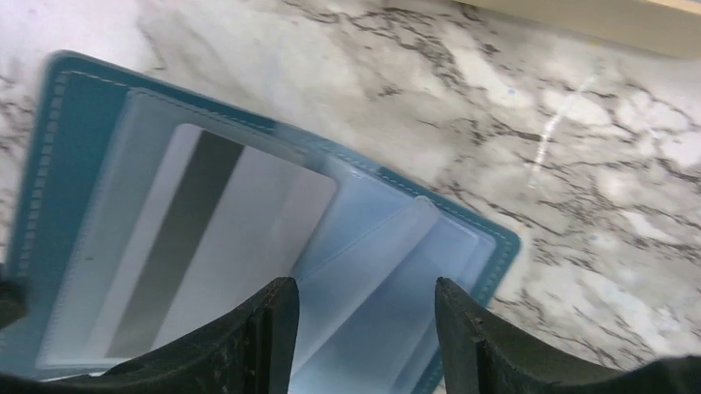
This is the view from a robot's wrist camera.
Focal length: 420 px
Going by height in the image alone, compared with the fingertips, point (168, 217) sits higher.
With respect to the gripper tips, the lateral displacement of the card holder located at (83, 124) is 6.4 cm to the left.
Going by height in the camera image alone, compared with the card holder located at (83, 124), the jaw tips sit lower.
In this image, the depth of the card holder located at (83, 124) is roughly 9.8 cm.
